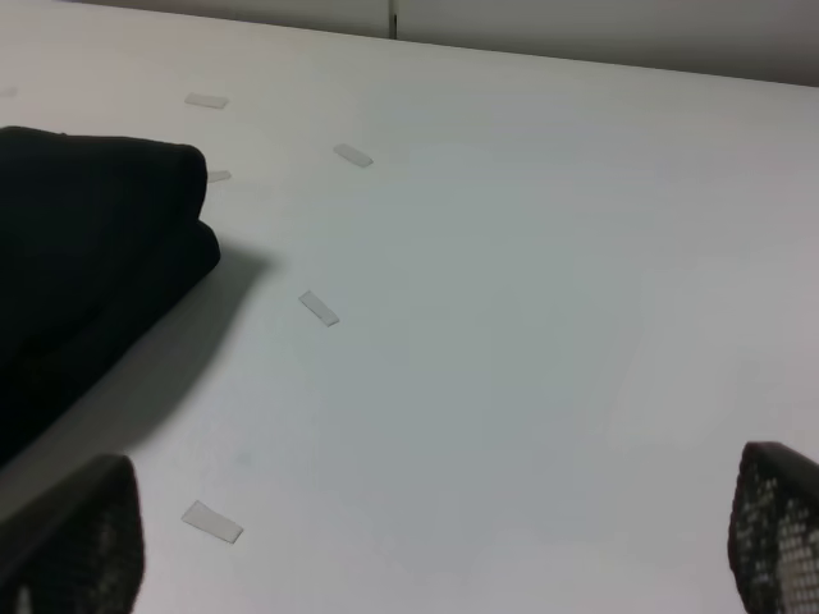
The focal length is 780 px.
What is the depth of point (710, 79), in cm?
65.9
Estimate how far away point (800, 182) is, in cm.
57.4
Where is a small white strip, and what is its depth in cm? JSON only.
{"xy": [200, 517], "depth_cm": 38.4}
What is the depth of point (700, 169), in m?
0.581
